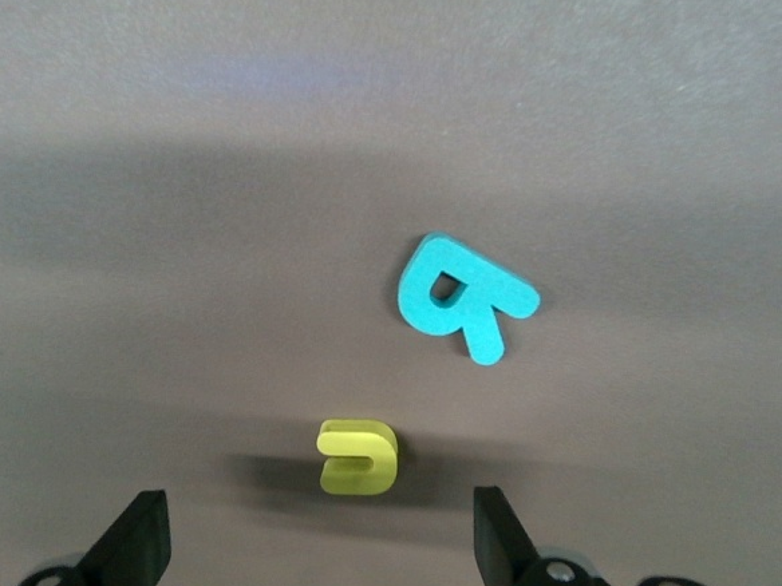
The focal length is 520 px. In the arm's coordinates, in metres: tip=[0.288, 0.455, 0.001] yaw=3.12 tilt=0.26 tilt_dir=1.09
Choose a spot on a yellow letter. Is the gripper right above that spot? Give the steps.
Yellow letter: at (359, 455)
Going straight down, the gripper lands at: (325, 483)
Gap right in the picture ≈ 0.013 m
Gap up in the picture ≈ 0.016 m
Picture right, in the arm's axes = (cos(yaw), sin(yaw)) = (cos(3.12), sin(3.12)) = (-1.000, 0.022)
Picture up, in the arm's axes = (-sin(yaw), cos(yaw)) = (-0.022, -1.000)
Move = gap right × picture right + gap up × picture up = 0.013 × (-1.000, 0.022) + 0.016 × (-0.022, -1.000) = (-0.013, -0.016) m
Target = tip + move = (0.288, 0.455) + (-0.013, -0.016) = (0.275, 0.439) m
Length of the move = √((-0.013)² + (-0.016)²) = 0.021 m
Lined up (within 0.02 m)? 0.021 ≥ 0.02, so no
